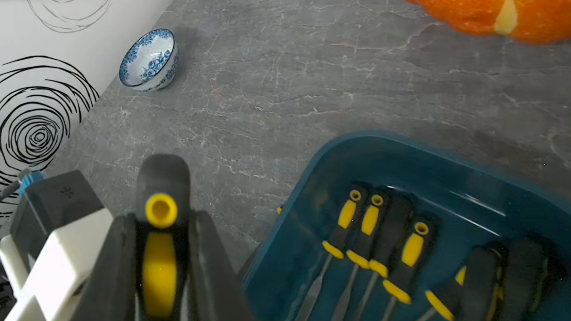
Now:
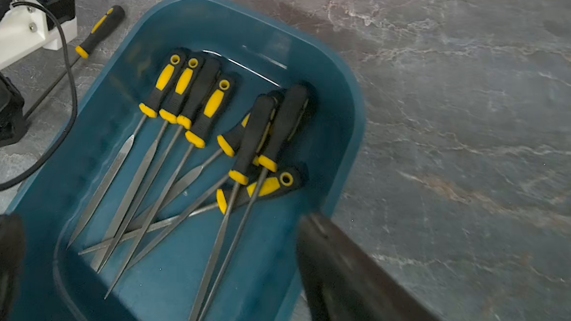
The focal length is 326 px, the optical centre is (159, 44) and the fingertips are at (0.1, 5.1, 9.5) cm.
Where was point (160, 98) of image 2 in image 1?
[345, 237]
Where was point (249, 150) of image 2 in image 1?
[476, 318]
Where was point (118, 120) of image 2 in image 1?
[302, 257]
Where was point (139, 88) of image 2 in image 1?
[320, 224]
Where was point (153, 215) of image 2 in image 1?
out of view
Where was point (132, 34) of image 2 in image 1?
[308, 172]
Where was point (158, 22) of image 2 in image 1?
[331, 157]
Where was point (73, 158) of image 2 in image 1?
[262, 295]
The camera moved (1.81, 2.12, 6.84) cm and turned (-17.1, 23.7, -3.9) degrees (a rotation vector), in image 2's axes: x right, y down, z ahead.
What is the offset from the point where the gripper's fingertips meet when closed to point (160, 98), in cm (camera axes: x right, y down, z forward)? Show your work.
Match in image 1: (345, 237)
Lens distortion: small, but non-square pixels can throw off triangulation
Depth by eye ~ 27.8 cm
Right of the camera ~ 0.1 cm
Down from the camera ~ 4.4 cm
Offset = (right, down, depth) - fingertips = (0.1, 4.4, 27.8) - (0.1, 5.1, 9.5) = (0.0, -0.7, 18.3) cm
Is that point where the fingertips would close? no
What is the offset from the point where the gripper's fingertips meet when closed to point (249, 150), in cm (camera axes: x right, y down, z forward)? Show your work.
Match in image 1: (476, 318)
Lens distortion: small
Without the rotation = (476, 318) rotated by (17.1, -23.7, 3.9) degrees = (246, 155)
Parallax in y = 155 - 150 = 5 px, too small to triangulate
Depth by eye ~ 23.1 cm
Right of the camera ~ 6.4 cm
Down from the camera ~ 7.1 cm
Offset = (right, down, depth) - fingertips = (6.4, 7.1, 23.1) - (0.1, 5.1, 9.5) = (6.3, 2.0, 13.6) cm
Is that point where the fingertips would close? no
